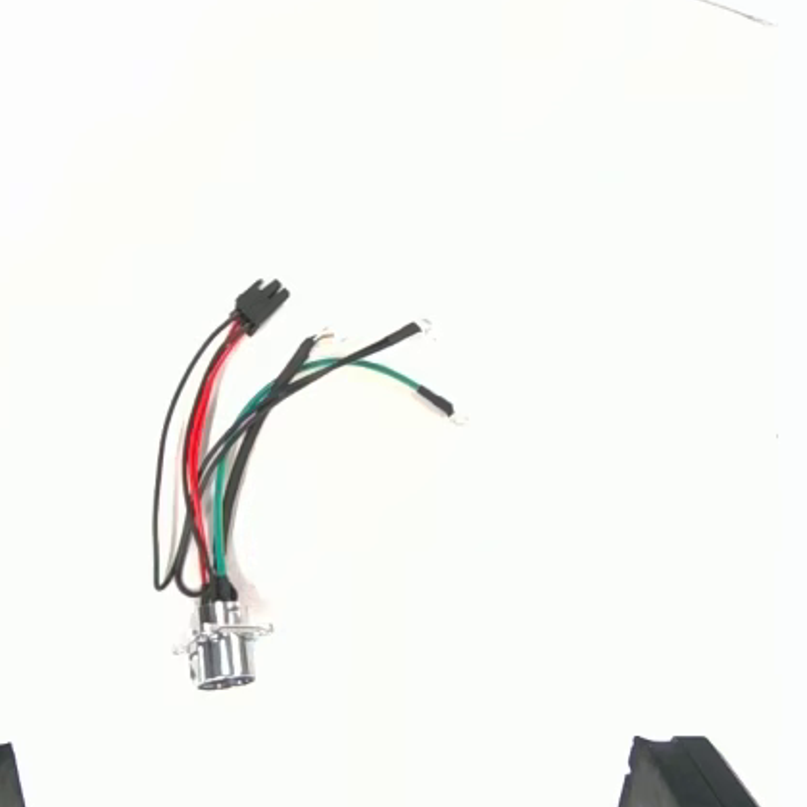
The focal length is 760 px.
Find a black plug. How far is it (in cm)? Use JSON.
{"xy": [260, 302], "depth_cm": 33.4}
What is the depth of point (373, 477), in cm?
33.3
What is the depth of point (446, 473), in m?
0.338
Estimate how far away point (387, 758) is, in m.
0.313
